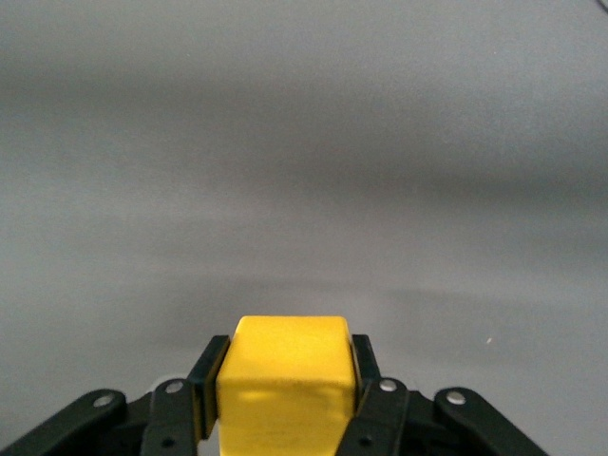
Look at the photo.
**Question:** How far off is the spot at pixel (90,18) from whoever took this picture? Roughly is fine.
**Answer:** 0.31 m.

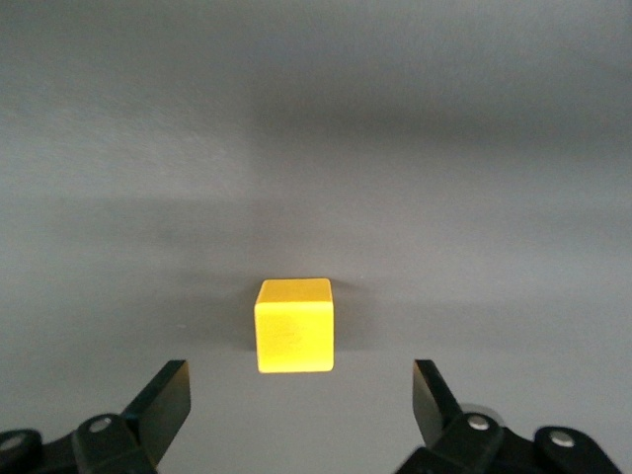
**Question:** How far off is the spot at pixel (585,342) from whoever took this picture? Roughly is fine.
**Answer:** 0.32 m.

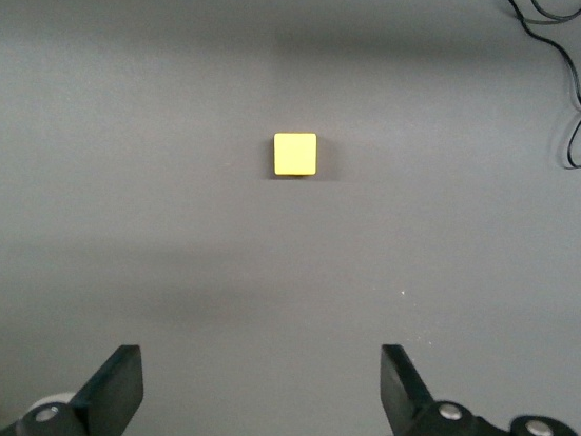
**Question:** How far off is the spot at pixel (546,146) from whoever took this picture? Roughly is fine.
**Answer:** 0.54 m.

